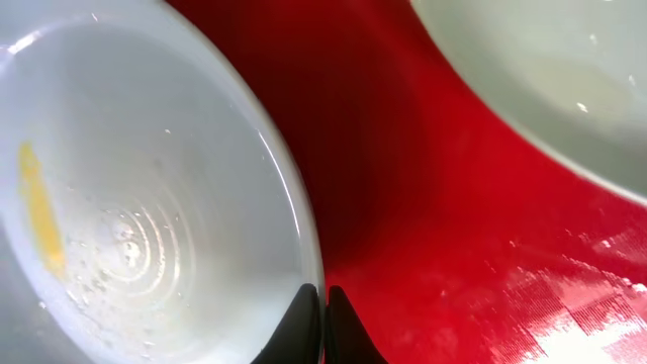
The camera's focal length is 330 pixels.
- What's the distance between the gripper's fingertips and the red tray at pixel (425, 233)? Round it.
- That's about 0.04m.
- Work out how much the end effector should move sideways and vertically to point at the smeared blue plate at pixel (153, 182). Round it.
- That's 0.06m left and 0.02m up.
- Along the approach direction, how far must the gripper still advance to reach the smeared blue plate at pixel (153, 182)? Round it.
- 0.04m more.
